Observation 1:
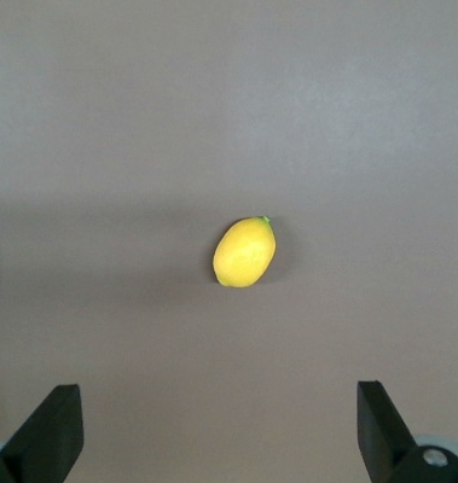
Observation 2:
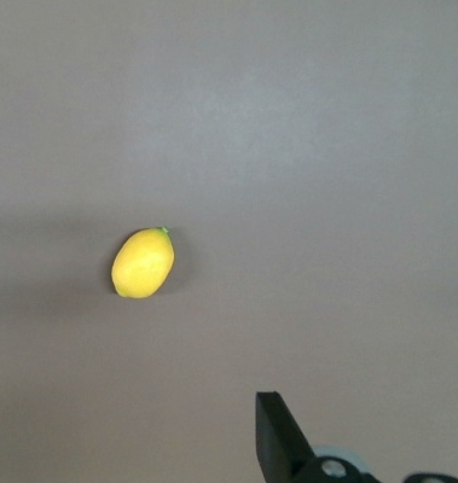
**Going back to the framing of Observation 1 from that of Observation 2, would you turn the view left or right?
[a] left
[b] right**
a

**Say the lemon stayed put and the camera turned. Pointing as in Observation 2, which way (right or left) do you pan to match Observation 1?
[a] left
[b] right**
a

